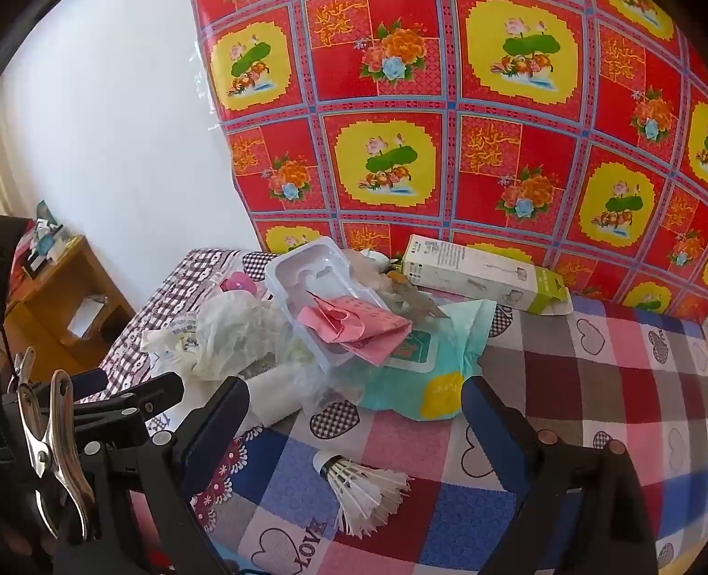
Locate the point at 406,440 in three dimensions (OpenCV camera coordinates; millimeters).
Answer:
(48, 138, 225)

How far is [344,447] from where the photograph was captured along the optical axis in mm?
228

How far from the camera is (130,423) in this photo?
71mm

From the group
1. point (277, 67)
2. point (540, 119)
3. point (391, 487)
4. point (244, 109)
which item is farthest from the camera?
point (244, 109)

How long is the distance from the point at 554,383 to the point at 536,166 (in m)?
0.23

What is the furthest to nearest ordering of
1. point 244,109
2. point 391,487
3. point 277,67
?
point 244,109 → point 277,67 → point 391,487

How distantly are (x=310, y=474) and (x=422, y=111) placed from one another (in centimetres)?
36.2

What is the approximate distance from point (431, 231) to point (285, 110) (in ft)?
0.76

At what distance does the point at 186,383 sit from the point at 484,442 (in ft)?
0.90

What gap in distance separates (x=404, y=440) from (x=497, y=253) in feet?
0.82

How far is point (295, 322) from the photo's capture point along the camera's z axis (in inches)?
9.40

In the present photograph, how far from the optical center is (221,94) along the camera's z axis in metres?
0.27

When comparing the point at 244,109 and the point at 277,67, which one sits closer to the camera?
the point at 277,67

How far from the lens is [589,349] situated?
0.25m

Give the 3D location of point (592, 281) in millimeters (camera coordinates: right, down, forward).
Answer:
(334, -13, 292)

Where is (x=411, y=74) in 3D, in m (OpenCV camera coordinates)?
(0.055, -0.207, 0.212)

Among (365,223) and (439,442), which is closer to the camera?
(439,442)

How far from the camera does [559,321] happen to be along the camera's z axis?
28.6 centimetres

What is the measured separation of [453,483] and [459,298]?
0.704 feet

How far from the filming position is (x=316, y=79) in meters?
0.24

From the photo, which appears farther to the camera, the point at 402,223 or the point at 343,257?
the point at 402,223

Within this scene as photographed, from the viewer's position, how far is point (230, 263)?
44.9 cm

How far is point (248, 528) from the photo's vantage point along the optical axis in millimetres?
170
